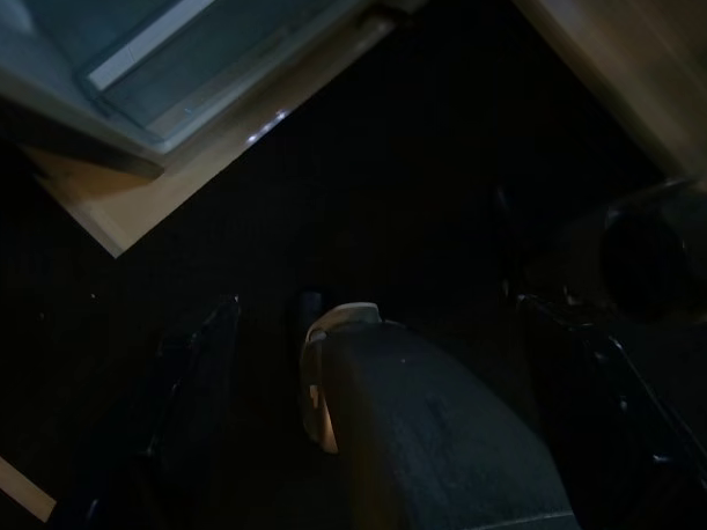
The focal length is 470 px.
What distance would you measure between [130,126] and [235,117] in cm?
22.1

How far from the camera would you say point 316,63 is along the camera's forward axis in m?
0.63

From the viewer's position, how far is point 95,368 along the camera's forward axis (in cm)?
61.2

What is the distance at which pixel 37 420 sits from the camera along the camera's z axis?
0.60 m

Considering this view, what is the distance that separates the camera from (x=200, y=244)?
2.053ft

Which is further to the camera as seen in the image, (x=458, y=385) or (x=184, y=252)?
(x=184, y=252)

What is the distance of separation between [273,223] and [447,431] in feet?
1.71

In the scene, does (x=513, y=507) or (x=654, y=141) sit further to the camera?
(x=654, y=141)

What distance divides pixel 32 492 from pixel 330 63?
2.251 feet

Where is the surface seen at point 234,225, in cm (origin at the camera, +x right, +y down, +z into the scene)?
(-15.9, -5.4, 63.2)

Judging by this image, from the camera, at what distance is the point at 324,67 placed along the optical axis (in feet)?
2.06

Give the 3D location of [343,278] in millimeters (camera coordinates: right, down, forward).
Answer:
(-15, 18, 666)

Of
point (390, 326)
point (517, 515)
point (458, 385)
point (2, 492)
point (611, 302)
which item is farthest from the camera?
point (2, 492)

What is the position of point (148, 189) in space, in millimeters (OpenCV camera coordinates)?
(-264, -98, 606)

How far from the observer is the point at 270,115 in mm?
622

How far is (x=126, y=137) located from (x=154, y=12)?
0.11 metres

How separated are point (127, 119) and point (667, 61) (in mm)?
632

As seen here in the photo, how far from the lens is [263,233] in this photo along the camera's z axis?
0.64m

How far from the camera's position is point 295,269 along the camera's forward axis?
0.65 meters

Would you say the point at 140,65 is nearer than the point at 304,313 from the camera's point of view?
Yes

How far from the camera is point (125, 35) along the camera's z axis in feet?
1.03

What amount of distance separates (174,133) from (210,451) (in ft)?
1.64

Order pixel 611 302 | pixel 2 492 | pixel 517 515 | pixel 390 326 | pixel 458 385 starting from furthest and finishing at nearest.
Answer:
pixel 2 492 → pixel 611 302 → pixel 390 326 → pixel 458 385 → pixel 517 515
